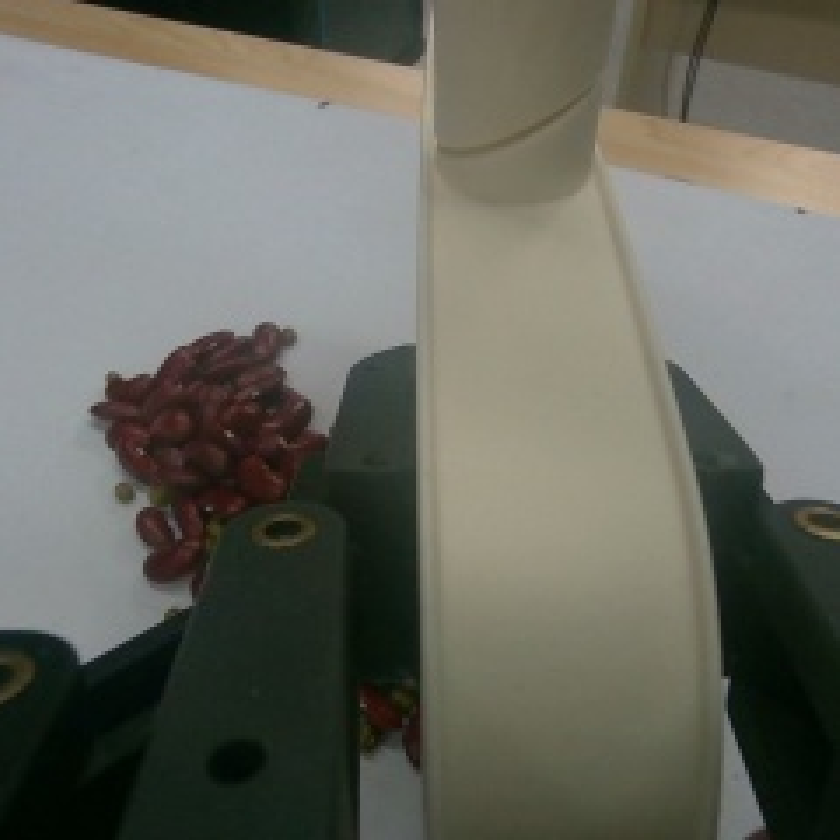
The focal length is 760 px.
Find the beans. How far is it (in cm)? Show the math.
Location: (211, 435)
Opposite edges: (140, 482), (310, 427)
Apparent span = √((310 - 140)² + (482 - 427)²) = 179 px
True span ≈ 4.2 cm
Distance = focal length · true span / apparent span = 760 · 4.2 / 179 = 17.8 cm
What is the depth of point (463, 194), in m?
0.099
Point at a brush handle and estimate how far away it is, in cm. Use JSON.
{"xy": [561, 435], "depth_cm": 7.5}
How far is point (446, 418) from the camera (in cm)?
7.6
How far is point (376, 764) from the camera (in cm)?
13.2
